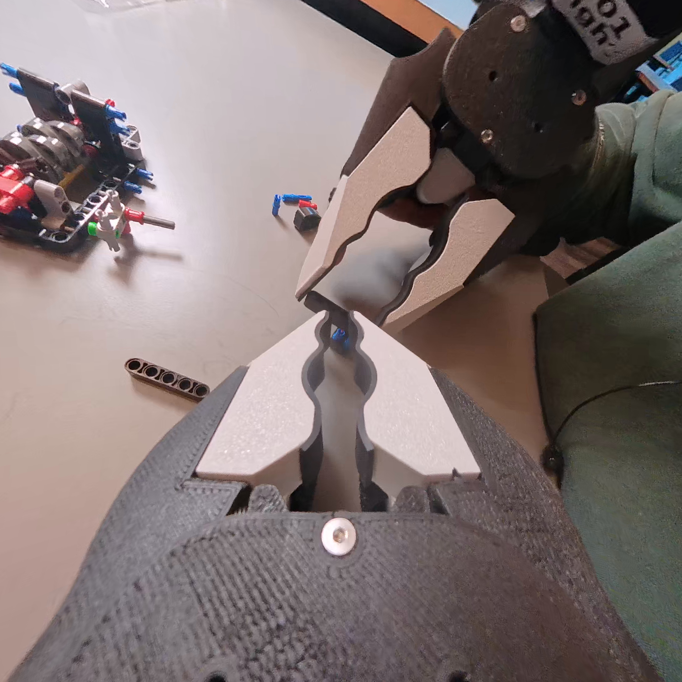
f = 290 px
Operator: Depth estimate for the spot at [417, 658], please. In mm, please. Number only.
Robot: 38
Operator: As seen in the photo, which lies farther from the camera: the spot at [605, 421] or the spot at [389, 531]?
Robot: spot at [605, 421]
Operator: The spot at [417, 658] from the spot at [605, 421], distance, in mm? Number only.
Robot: 226
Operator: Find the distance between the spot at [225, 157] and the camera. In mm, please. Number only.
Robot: 228
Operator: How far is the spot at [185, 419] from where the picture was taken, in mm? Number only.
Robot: 76
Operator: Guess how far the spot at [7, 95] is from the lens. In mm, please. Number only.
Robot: 184
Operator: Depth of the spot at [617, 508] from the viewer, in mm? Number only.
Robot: 171
